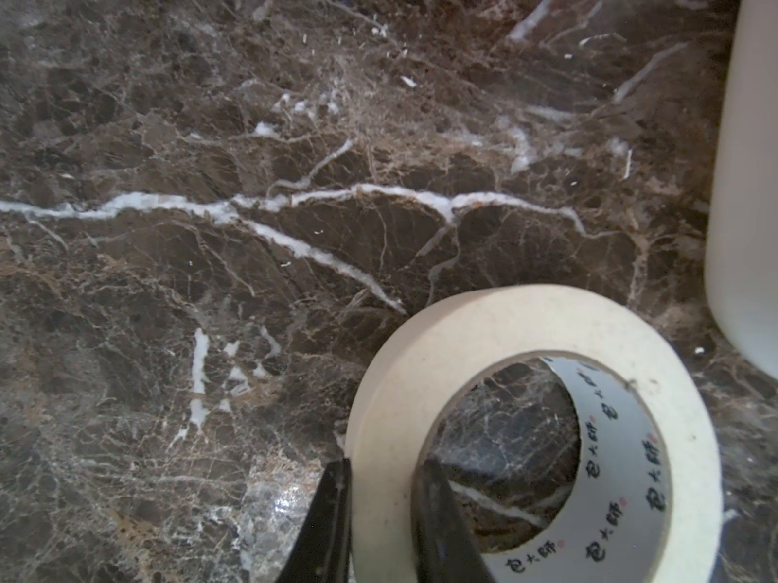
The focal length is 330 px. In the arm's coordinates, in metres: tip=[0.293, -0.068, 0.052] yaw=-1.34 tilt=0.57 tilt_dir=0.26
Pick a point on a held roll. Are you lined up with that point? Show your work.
Held roll: pixel (524, 322)
Spot straight below the gripper: (382, 475)
Error right in the picture ≈ 0.041 m
Error up in the picture ≈ 0.042 m
Picture right, in the arm's axes = (cos(yaw), sin(yaw)) = (cos(-1.34), sin(-1.34)) = (0.229, -0.973)
Picture up, in the arm's axes = (-sin(yaw), cos(yaw)) = (0.973, 0.229)
Move = error right · picture right + error up · picture up = 0.041 · (0.229, -0.973) + 0.042 · (0.973, 0.229) = (0.050, -0.030) m
Target = tip + move = (0.293, -0.068) + (0.050, -0.030) = (0.343, -0.098) m
Distance to move = √(0.050² + (-0.030)²) = 0.058 m
Lined up (within 0.02 m)? 0.058 ≥ 0.02, so no
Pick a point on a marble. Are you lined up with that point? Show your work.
Marble: pixel (171, 302)
Spot straight below the gripper: (382, 475)
Error right in the picture ≈ -0.096 m
Error up in the picture ≈ 0.051 m
Picture right, in the arm's axes = (cos(yaw), sin(yaw)) = (cos(-1.34), sin(-1.34)) = (0.229, -0.973)
Picture up, in the arm's axes = (-sin(yaw), cos(yaw)) = (0.973, 0.229)
Move = error right · picture right + error up · picture up = -0.096 · (0.229, -0.973) + 0.051 · (0.973, 0.229) = (0.028, 0.105) m
Target = tip + move = (0.293, -0.068) + (0.028, 0.105) = (0.321, 0.037) m
Distance to move = √(0.028² + 0.105²) = 0.109 m
Lined up (within 0.02 m)? 0.109 ≥ 0.02, so no
